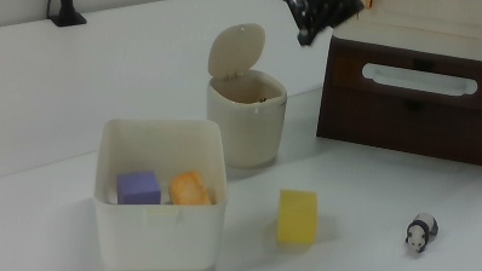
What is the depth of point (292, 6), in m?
1.054
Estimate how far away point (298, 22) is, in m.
1.077
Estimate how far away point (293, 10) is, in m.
1.052
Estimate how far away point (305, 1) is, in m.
1.055
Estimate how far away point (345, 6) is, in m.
1.072
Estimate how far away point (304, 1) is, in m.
1.054
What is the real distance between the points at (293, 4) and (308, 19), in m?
0.065
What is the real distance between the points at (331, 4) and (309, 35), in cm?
6.8
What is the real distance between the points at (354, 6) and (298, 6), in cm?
10.0
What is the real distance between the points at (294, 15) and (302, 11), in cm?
1.2
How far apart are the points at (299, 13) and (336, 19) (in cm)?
6.5
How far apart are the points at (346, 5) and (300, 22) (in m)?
0.073
